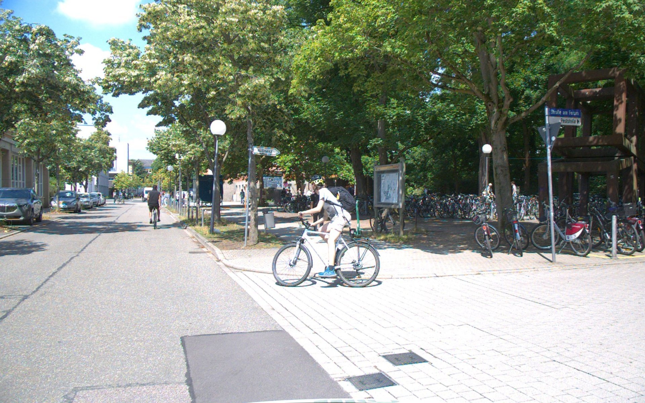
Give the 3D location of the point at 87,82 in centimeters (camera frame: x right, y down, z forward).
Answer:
(-934, -429, 2111)

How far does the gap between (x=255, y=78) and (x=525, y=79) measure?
1184 inches

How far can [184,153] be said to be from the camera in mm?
33040

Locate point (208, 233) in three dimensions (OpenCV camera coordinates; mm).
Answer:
(-4199, 1202, 19112)

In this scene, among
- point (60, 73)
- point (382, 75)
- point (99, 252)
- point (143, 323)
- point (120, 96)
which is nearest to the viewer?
point (143, 323)

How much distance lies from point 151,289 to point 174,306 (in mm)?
1403

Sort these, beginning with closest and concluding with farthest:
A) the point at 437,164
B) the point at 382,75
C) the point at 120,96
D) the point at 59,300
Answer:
the point at 59,300 → the point at 382,75 → the point at 120,96 → the point at 437,164

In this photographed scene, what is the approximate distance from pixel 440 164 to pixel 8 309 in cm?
4674

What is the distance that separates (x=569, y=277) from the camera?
347 inches

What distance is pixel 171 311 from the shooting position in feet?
23.1

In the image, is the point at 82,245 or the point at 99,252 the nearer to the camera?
the point at 99,252

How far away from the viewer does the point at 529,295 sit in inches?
303

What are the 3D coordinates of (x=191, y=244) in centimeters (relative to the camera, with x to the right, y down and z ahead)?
(-425, 137, 1696)

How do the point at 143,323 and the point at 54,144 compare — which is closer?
the point at 143,323

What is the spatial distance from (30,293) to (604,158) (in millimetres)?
16421

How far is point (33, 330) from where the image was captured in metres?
6.03

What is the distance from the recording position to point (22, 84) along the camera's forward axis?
17.3m

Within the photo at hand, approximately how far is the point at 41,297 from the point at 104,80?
1573 cm

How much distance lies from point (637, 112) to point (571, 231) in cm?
1230

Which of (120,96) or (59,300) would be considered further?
(120,96)

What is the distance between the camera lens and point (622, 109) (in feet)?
63.7

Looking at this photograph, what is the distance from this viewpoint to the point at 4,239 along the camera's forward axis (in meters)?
18.7

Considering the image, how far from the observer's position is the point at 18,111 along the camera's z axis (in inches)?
697
